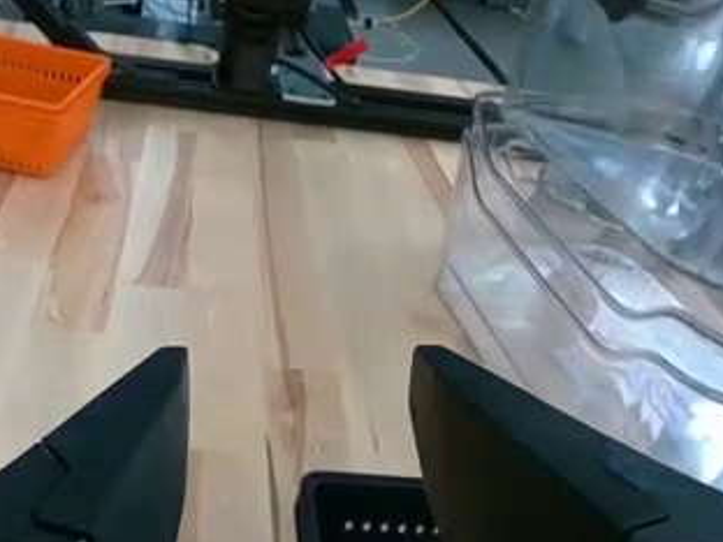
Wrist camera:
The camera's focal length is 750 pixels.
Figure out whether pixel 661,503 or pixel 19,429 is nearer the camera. pixel 661,503
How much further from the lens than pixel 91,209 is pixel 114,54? approximately 20.2 cm
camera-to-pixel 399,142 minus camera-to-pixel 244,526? approximately 39.1 cm
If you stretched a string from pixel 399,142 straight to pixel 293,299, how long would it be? approximately 28.9 cm
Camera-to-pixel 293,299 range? approximately 47.8 cm
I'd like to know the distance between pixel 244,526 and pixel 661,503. approximately 28.8 cm
